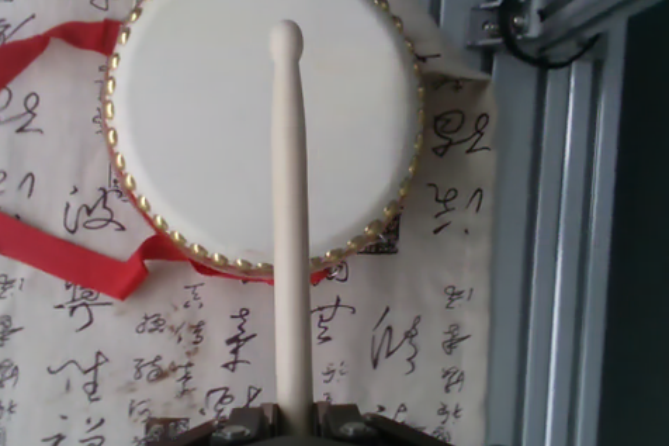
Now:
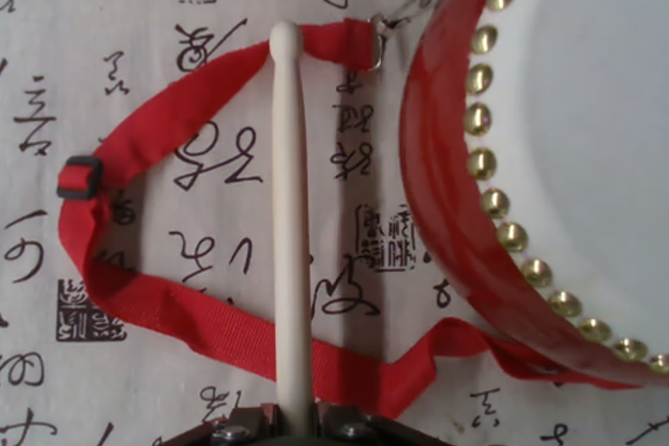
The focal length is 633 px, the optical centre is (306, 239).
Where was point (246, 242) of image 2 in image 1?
[30, 175]
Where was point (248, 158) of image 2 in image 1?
[32, 115]
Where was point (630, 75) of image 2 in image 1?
[192, 90]
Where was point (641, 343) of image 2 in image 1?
[201, 247]
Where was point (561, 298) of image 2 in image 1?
[156, 219]
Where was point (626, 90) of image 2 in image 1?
[189, 99]
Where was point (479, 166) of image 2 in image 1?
[110, 139]
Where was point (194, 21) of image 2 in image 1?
out of view
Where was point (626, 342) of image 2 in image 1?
[193, 246]
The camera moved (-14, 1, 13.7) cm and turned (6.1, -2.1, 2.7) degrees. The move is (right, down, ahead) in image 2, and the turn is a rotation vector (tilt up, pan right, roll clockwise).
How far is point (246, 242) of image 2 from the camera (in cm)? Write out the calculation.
Same point in image 1: (30, 175)
Lens distortion: small
Without the rotation = (30, 175) rotated by (-6.1, 2.1, -2.7) degrees = (57, 255)
Parallax in x = 57 - 246 = -189 px
Pixels from centre = 57 - 306 = -249 px
Depth = (focal length · move right - pixels from centre · move ahead) / parallax = (633 · (-14) - (-249) · 13.7) / (-189) = (-8862 - (-3411.3)) / (-189) = -5450.7 / (-189) = 28.8 cm
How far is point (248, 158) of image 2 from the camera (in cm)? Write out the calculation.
Same point in image 1: (32, 115)
Lens distortion: small
Without the rotation = (32, 115) rotated by (-6.1, 2.1, -2.7) degrees = (59, 197)
Parallax in x = 59 - 248 = -189 px
Pixels from centre = 59 - 306 = -247 px
Depth = (focal length · move right - pixels from centre · move ahead) / parallax = (633 · (-14) - (-247) · 13.7) / (-189) = (-8862 - (-3383.9)) / (-189) = -5478.1 / (-189) = 29.0 cm
